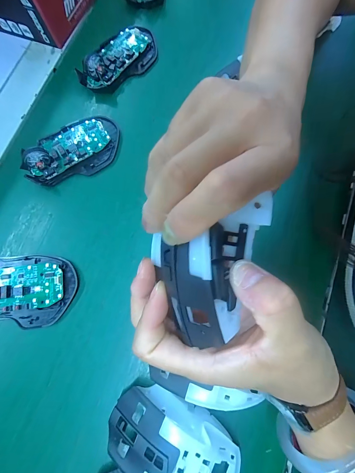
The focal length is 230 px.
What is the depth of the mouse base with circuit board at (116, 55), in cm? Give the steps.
Endpoints: (82, 85), (153, 37)
Real span: about 11.2 cm
Span in pixels = sqrt((153 - 82)^2 + (85 - 37)^2) = 86 px
Depth = focal length * real span / span in pixels = 230 * 11.2 / 86 = 30.0 cm
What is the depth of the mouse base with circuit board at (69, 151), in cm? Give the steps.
Endpoints: (25, 177), (119, 130)
Real span: about 12.4 cm
Span in pixels = sqrt((119 - 25)^2 + (177 - 130)^2) = 105 px
Depth = focal length * real span / span in pixels = 230 * 12.4 / 105 = 27.2 cm
